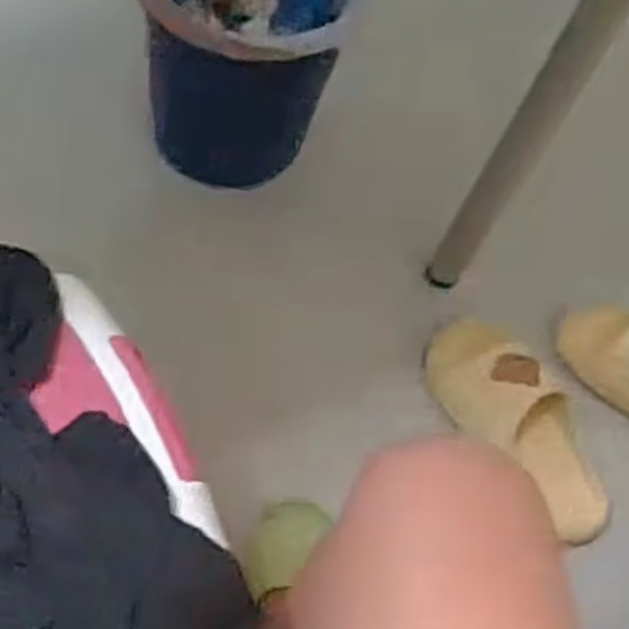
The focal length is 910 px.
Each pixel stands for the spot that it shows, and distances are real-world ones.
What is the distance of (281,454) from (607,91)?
877 millimetres

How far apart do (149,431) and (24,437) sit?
0.253ft

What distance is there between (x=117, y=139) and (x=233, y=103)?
0.334 m

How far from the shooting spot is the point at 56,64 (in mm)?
1333

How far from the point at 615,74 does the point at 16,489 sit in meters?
1.523

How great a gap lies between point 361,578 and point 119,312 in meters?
0.986

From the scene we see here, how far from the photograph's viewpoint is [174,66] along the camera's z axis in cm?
107.3

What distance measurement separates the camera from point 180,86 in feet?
3.605

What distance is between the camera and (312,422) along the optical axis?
1392 millimetres

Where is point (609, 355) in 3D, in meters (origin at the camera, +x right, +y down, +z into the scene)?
(0.324, 0.049, 1.105)

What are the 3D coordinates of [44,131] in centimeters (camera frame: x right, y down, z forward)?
(-41.2, -27.9, 136.6)

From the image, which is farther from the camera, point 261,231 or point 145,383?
point 261,231

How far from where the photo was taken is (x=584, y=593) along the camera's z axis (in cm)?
119.7

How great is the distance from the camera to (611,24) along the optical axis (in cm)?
81.3

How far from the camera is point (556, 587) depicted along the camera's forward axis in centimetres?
48.9

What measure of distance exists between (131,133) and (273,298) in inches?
12.99

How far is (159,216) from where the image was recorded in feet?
4.616

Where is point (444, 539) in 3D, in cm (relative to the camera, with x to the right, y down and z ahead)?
(6.6, 11.8, 48.8)

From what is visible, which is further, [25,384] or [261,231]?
[261,231]

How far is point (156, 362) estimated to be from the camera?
1424 millimetres

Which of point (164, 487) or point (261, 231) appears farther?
point (261, 231)
